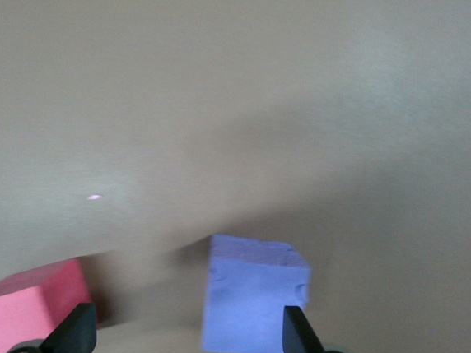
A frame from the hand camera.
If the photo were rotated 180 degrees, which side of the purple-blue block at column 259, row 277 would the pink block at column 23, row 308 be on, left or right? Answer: right
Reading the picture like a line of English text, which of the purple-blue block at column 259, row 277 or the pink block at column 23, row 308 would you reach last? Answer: the purple-blue block
